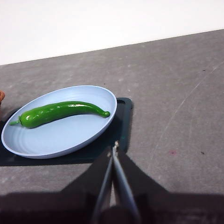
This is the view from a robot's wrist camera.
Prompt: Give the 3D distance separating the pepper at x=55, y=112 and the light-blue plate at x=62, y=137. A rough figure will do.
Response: 6 centimeters.

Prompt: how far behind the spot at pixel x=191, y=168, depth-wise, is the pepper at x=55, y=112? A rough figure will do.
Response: 13 centimeters.

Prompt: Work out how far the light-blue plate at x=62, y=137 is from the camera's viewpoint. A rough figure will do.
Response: 35 centimeters.

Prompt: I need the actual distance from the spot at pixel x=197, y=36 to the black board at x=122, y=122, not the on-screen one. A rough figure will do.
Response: 47 centimeters.

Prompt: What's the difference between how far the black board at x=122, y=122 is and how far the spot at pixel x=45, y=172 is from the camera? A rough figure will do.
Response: 6 centimeters.

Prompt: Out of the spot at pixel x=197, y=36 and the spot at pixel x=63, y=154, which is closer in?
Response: The spot at pixel x=63, y=154.

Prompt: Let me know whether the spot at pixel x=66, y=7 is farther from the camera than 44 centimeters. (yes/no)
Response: Yes.

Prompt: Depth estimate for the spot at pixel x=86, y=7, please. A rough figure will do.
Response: 69 centimeters.

